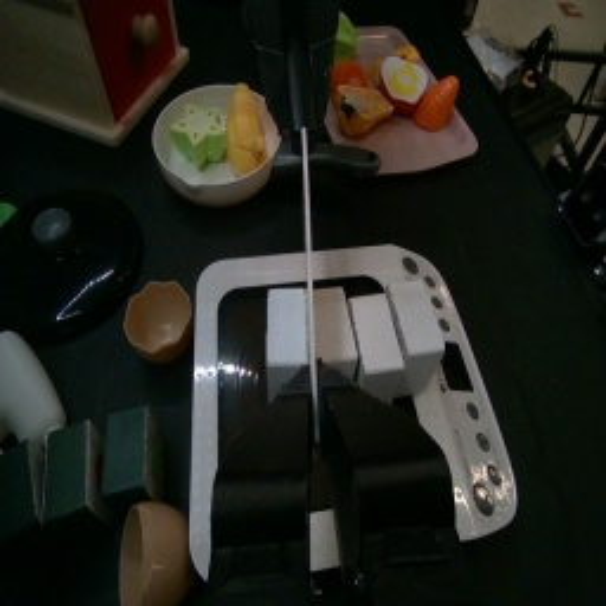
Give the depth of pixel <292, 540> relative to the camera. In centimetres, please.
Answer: 7.0
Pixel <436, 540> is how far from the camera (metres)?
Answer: 0.071
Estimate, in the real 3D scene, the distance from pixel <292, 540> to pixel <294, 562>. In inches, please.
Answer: 0.1
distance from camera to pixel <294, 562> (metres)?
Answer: 0.069
